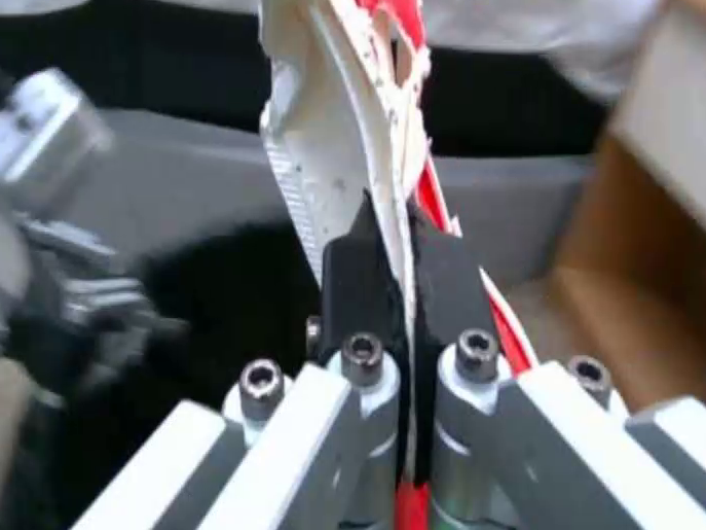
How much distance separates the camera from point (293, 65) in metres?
0.136

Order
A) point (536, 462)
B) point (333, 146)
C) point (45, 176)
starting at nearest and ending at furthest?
point (536, 462) → point (333, 146) → point (45, 176)

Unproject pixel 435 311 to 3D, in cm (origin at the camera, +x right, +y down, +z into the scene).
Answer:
(1.7, 0.7, 10.5)

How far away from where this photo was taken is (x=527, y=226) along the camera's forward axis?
2.769 ft

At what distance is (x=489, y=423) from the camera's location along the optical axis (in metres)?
0.090

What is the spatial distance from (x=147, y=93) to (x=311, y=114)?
1.937 feet

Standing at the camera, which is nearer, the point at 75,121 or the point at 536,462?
the point at 536,462

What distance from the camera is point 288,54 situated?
133 mm

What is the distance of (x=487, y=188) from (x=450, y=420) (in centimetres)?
71.6

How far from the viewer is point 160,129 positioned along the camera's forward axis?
665 mm

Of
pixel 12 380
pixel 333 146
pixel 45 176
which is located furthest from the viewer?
pixel 12 380

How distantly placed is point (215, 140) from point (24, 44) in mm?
243

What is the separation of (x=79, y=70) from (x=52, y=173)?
0.481 m

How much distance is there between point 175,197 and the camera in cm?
69.6

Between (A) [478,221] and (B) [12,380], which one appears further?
(A) [478,221]

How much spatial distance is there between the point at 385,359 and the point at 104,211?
712 millimetres

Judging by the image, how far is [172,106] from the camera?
2.186 feet

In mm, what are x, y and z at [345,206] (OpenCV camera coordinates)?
(-2, -13, 147)

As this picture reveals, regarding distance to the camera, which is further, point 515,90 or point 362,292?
point 515,90

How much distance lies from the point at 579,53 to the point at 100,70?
0.676 metres

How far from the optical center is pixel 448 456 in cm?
9.8

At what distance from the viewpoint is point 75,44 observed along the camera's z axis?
0.600 m

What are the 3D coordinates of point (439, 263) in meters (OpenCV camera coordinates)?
(0.020, 0.000, 0.116)
